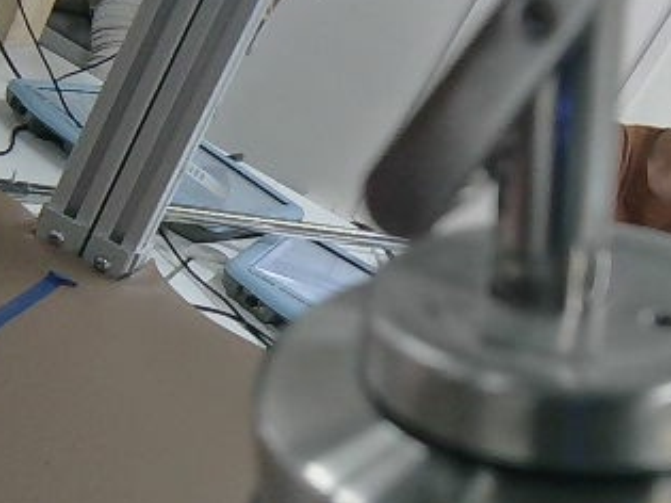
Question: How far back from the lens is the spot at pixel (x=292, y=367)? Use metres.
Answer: 0.178 m

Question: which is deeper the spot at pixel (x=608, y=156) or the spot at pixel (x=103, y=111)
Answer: the spot at pixel (x=103, y=111)

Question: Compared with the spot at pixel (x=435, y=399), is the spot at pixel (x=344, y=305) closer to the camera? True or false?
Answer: false

